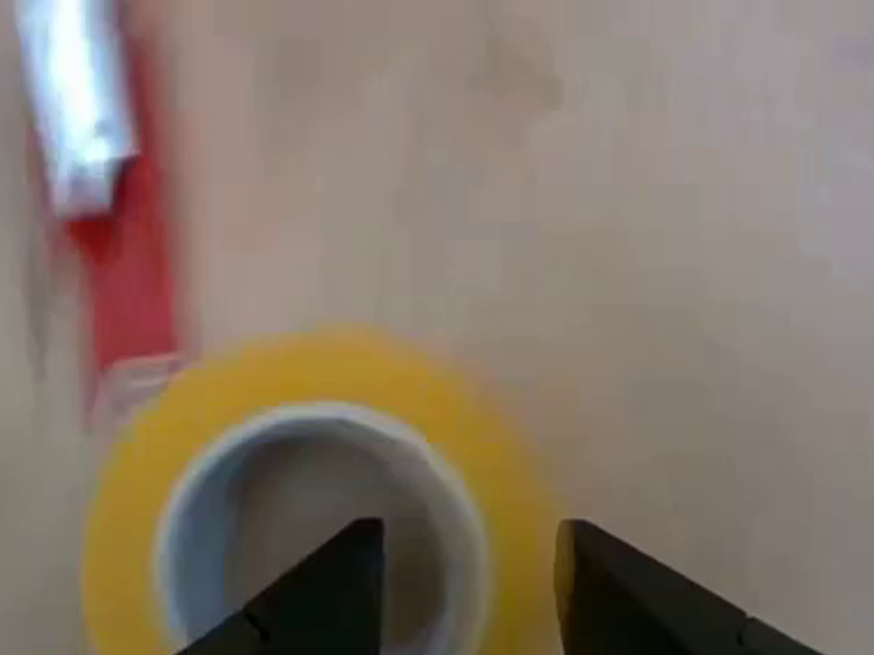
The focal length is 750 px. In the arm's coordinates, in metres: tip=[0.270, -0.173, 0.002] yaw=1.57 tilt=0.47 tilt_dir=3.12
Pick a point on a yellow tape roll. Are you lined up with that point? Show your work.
Yellow tape roll: at (335, 367)
Spot straight below the gripper: (465, 552)
Gap right in the picture: about -0.018 m
Gap up in the picture: about 0.025 m
Picture right, in the arm's axes = (cos(yaw), sin(yaw)) = (cos(1.57), sin(1.57)) = (0.001, 1.000)
Picture up, in the arm's axes = (-sin(yaw), cos(yaw)) = (-1.000, 0.001)
Move = gap right * picture right + gap up * picture up = -0.018 * (0.001, 1.000) + 0.025 * (-1.000, 0.001) = (-0.025, -0.018) m
Target = tip + move = (0.270, -0.173) + (-0.025, -0.018) = (0.245, -0.191) m
Length of the move = sqrt((-0.025)^2 + (-0.018)^2) = 0.031 m
Lined up (within 0.02 m)? 0.031 >= 0.02, so no
